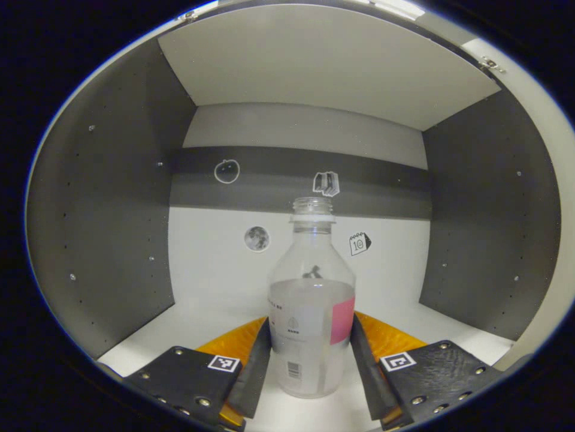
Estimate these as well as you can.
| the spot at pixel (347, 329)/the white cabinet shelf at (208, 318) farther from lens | the white cabinet shelf at (208, 318) |
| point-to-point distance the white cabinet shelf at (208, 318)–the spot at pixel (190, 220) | 7.8 in |
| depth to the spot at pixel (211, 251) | 11.3 in |
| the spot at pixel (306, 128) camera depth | 12.0 in |
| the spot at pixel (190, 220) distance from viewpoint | 11.1 in |
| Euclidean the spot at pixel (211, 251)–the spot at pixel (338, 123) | 13.3 in |
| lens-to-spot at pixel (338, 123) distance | 12.2 in |
